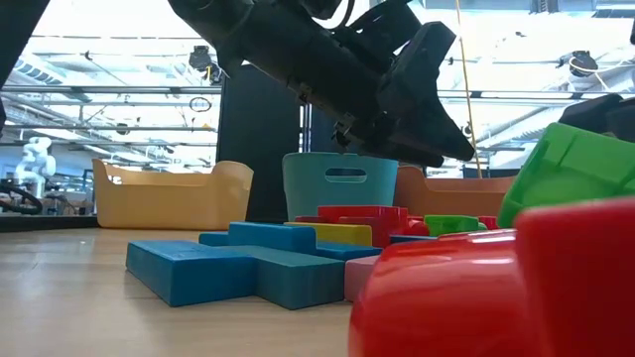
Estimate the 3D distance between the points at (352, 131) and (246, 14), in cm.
13.2
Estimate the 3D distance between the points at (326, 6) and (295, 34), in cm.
5.3
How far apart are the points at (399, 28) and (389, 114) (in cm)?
9.7
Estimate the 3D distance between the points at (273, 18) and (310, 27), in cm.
2.8
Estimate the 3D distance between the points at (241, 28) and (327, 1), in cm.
7.5
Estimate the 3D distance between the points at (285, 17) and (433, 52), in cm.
11.9
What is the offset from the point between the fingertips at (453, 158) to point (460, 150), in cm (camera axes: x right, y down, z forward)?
-0.6, -0.5, -2.7
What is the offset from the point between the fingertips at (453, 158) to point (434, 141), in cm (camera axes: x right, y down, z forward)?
-3.1, -1.0, -3.8
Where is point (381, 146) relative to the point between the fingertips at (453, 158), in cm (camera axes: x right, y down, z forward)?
-6.0, -1.2, 1.8
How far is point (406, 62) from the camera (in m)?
0.184
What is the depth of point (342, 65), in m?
0.248
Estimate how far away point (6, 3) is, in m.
0.348
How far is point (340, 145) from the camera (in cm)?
32.7
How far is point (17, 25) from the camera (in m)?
0.365
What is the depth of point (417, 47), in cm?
18.6
